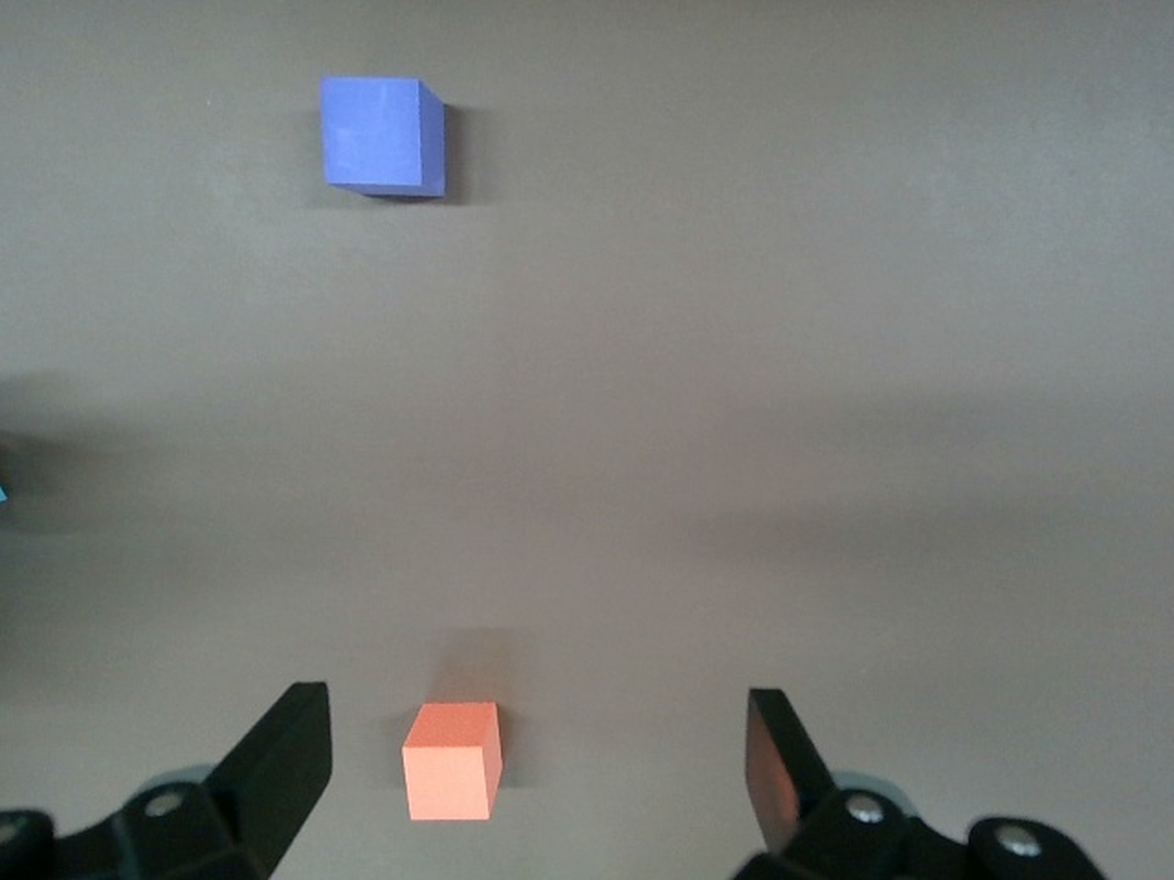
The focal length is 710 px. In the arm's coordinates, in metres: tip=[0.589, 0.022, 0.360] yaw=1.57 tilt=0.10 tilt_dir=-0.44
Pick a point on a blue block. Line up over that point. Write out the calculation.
Blue block: at (380, 120)
Where the gripper would land: (592, 423)
Error right in the image ≈ -0.122 m
Error up in the image ≈ 0.197 m
Image right, in the arm's axes = (cos(yaw), sin(yaw)) = (cos(1.57), sin(1.57)) = (0.001, 1.000)
Image up, in the arm's axes = (-sin(yaw), cos(yaw)) = (-1.000, 0.001)
Move = error right × image right + error up × image up = -0.122 × (0.001, 1.000) + 0.197 × (-1.000, 0.001) = (-0.197, -0.122) m
Target = tip + move = (0.589, 0.022) + (-0.197, -0.122) = (0.392, -0.100) m
Length of the move = √((-0.197)² + (-0.122)²) = 0.232 m
Lined up to begin with (within 0.02 m)? 0.232 ≥ 0.02, so no
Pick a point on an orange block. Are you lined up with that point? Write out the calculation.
Orange block: at (454, 741)
Where the gripper would land: (592, 423)
Error right in the image ≈ -0.106 m
Error up in the image ≈ -0.234 m
Image right, in the arm's axes = (cos(yaw), sin(yaw)) = (cos(1.57), sin(1.57)) = (0.001, 1.000)
Image up, in the arm's axes = (-sin(yaw), cos(yaw)) = (-1.000, 0.001)
Move = error right × image right + error up × image up = -0.106 × (0.001, 1.000) + (-0.234) × (-1.000, 0.001) = (0.234, -0.106) m
Target = tip + move = (0.589, 0.022) + (0.234, -0.106) = (0.823, -0.084) m
Length of the move = √(0.234² + (-0.106)²) = 0.257 m
Lined up (within 0.02 m)? 0.257 ≥ 0.02, so no
